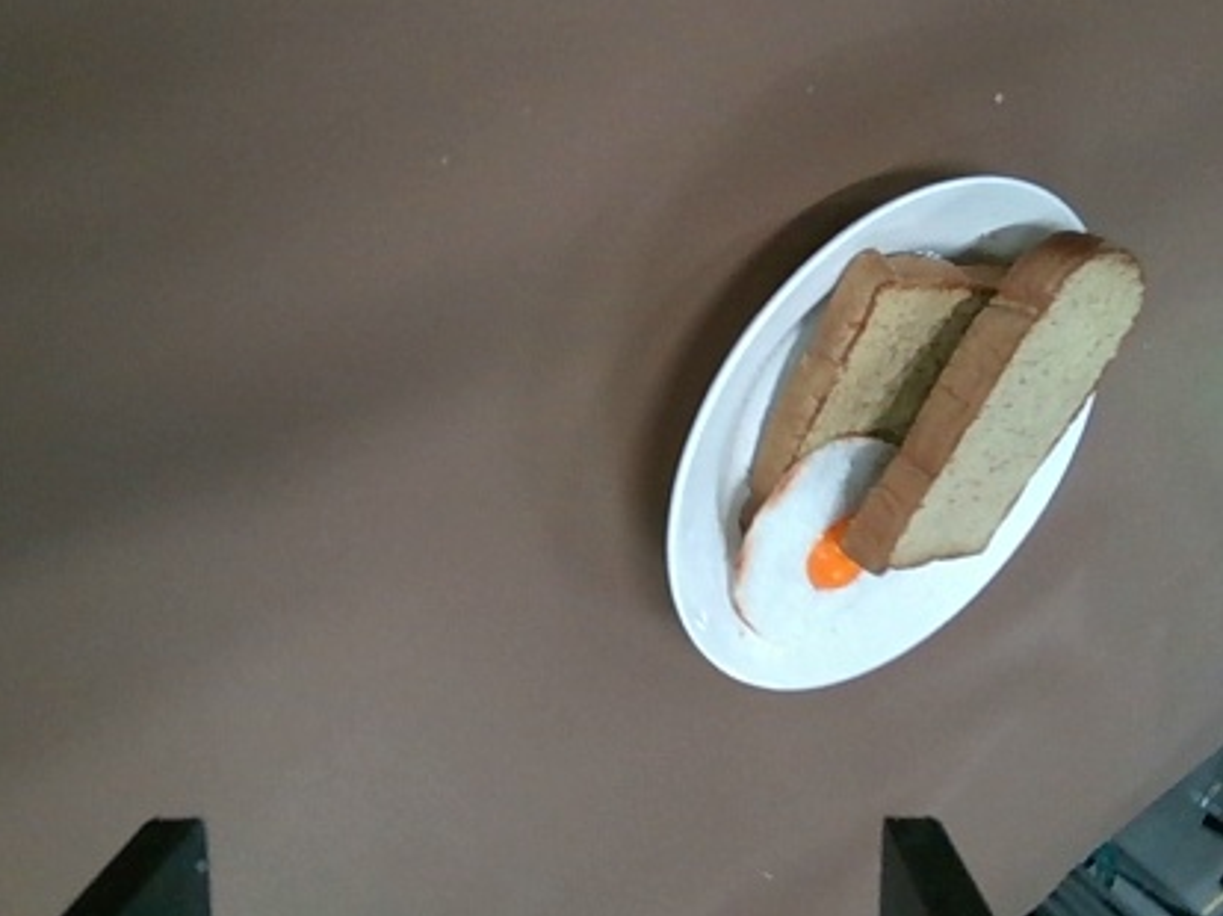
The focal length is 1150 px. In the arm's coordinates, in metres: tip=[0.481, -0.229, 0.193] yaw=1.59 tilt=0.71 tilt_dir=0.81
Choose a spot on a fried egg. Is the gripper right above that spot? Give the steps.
Fried egg: at (804, 539)
Where the gripper would land: (203, 319)
Gap right in the picture ≈ 0.188 m
Gap up in the picture ≈ -0.133 m
Picture right, in the arm's axes = (cos(yaw), sin(yaw)) = (cos(1.59), sin(1.59)) = (-0.019, 1.000)
Picture up, in the arm's axes = (-sin(yaw), cos(yaw)) = (-1.000, -0.019)
Move = gap right · picture right + gap up · picture up = 0.188 · (-0.019, 1.000) + (-0.133) · (-1.000, -0.019) = (0.129, 0.191) m
Goal = tip + move = (0.481, -0.229) + (0.129, 0.191) = (0.610, -0.038) m
Distance to move = √(0.129² + 0.191²) = 0.230 m
Lined up (within 0.02 m)? 0.230 ≥ 0.02, so no
